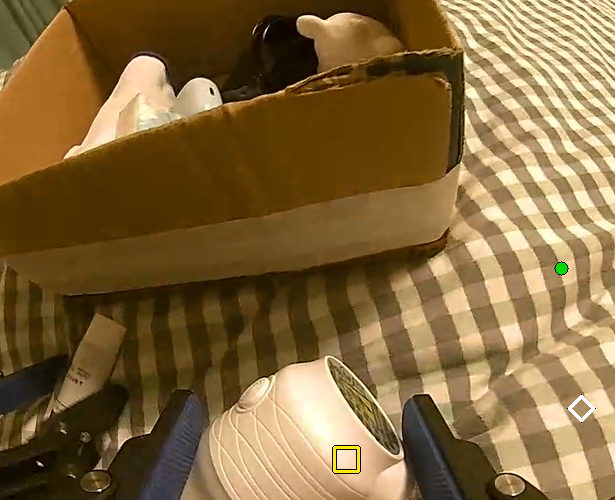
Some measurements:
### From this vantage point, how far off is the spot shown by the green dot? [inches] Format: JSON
{"estimate_in": 6.4}

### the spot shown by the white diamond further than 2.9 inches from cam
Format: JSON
{"estimate": true}

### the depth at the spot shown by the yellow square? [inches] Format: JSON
{"estimate_in": 3.6}

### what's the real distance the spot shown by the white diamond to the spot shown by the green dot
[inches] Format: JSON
{"estimate_in": 2.9}

